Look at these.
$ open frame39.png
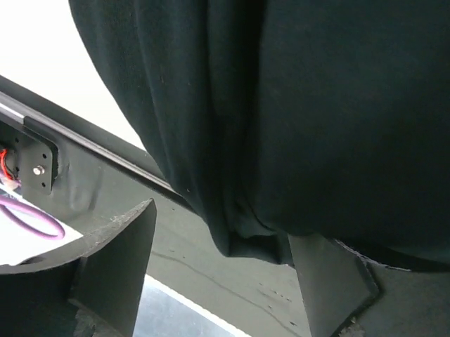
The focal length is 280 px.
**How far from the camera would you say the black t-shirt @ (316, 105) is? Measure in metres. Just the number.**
0.083

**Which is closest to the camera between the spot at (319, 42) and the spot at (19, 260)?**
spot at (319, 42)

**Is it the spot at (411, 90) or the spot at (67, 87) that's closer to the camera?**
spot at (411, 90)

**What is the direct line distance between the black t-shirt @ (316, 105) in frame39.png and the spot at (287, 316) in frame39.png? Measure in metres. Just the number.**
0.257

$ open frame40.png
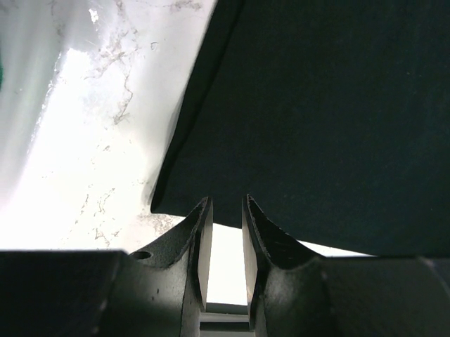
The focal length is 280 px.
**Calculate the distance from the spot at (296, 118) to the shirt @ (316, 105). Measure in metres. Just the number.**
0.017

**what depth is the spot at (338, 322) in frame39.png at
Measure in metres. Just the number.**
0.083

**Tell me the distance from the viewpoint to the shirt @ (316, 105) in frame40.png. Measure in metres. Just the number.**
0.196

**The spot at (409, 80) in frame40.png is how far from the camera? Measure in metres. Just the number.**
0.210

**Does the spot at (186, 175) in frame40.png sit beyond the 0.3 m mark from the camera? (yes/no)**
No.

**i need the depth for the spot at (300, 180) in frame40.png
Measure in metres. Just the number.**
0.222

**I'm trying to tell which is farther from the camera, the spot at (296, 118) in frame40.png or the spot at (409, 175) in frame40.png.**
spot at (409, 175) in frame40.png

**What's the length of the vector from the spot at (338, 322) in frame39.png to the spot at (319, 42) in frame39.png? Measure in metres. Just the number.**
0.084

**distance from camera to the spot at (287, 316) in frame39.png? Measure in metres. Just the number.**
0.274

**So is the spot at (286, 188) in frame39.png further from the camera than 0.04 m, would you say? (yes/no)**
Yes.

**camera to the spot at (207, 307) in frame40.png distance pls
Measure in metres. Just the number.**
0.258

